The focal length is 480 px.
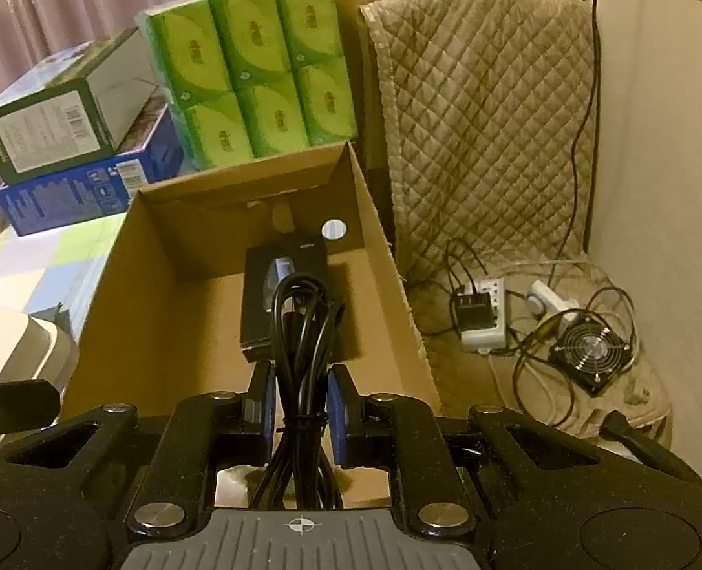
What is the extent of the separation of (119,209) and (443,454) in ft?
2.235

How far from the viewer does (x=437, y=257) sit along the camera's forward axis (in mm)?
890

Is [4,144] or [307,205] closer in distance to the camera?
[307,205]

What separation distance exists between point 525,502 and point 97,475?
2.50 inches

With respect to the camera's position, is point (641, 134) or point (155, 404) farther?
point (641, 134)

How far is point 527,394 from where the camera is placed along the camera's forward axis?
28.26 inches

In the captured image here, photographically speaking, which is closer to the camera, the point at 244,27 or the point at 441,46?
the point at 244,27

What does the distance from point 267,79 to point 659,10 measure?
1.916 ft

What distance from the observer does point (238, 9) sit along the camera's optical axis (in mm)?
523

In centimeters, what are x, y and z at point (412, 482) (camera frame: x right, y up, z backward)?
(1.0, -2.9, -6.7)

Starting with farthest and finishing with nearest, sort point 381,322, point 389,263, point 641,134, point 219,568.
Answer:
point 641,134 > point 381,322 > point 389,263 > point 219,568

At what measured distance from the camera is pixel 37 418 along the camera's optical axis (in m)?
0.141

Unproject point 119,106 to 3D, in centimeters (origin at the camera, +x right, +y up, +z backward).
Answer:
(-32.9, 25.6, -60.6)

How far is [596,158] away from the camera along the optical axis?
2.709 ft

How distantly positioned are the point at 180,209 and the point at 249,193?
71mm

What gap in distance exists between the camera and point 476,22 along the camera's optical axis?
66.1cm

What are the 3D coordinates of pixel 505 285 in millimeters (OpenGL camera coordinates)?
(288, -4, -870)

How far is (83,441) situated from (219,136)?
596 millimetres

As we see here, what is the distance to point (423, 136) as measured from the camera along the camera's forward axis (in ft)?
2.463

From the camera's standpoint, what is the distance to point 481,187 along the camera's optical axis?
2.715 ft

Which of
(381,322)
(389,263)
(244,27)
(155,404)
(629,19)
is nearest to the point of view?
(389,263)

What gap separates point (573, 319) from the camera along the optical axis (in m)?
0.769

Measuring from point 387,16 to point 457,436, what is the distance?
2.275 ft
